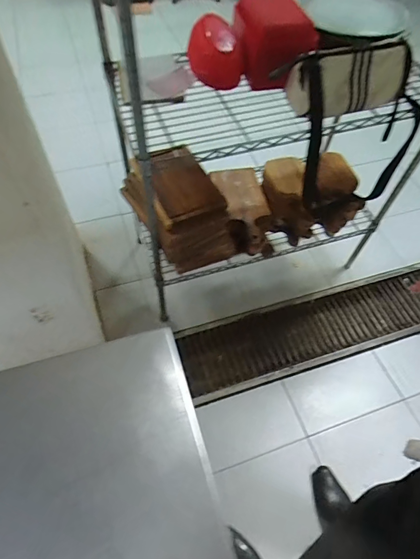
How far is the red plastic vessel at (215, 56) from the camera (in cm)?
98.0
